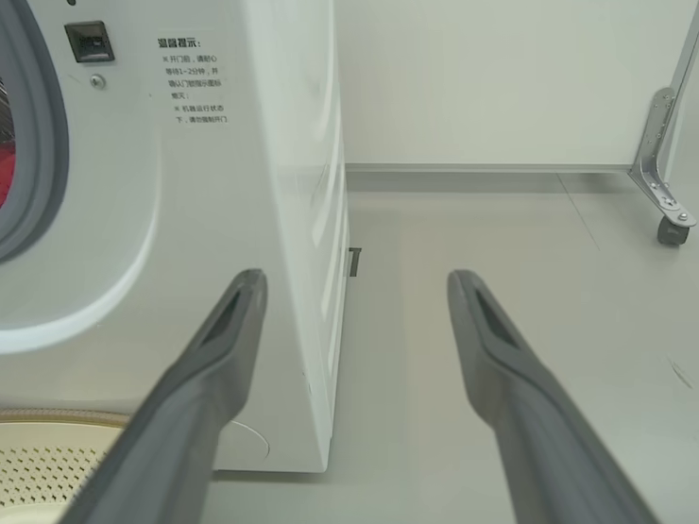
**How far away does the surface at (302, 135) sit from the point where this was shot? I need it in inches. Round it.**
15 in

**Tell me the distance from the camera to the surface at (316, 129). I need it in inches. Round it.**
18 in

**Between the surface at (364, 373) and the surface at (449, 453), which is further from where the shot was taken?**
the surface at (364, 373)

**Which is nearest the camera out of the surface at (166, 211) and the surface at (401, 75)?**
the surface at (166, 211)

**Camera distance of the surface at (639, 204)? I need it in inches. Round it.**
38 in

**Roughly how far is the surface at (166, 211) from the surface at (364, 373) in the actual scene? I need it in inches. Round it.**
17 in

